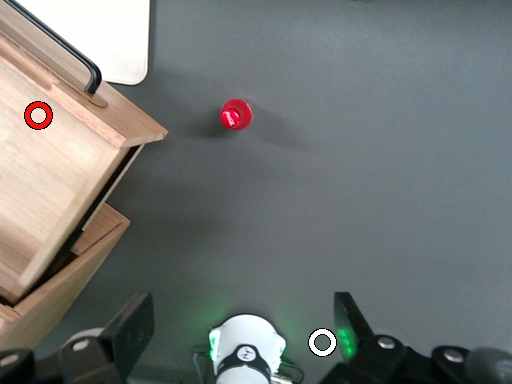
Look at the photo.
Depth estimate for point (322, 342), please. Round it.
0.79 m

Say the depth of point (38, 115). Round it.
0.42 m

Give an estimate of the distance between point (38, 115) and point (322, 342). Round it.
0.77 m

